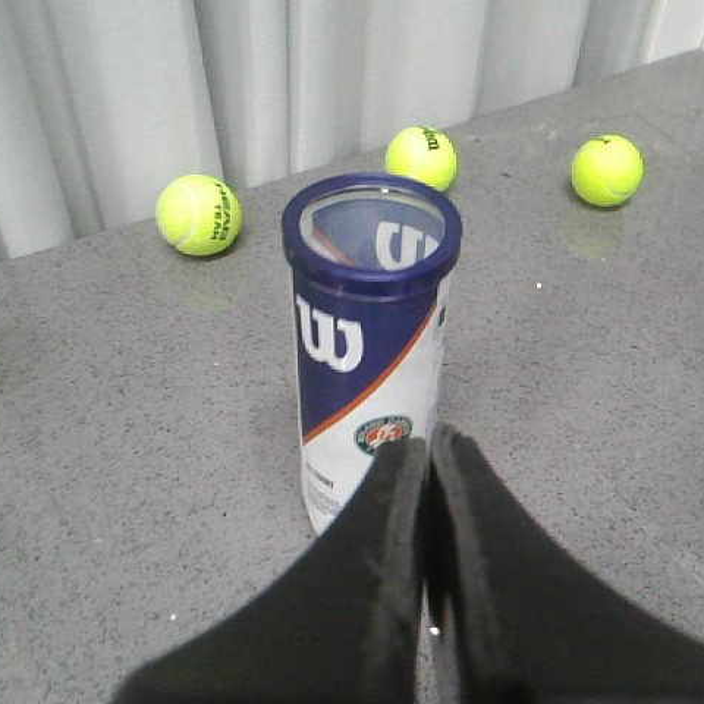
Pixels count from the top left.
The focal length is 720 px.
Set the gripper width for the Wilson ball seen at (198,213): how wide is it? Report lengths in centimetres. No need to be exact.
7 centimetres
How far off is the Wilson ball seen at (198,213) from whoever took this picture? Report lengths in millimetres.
566 millimetres
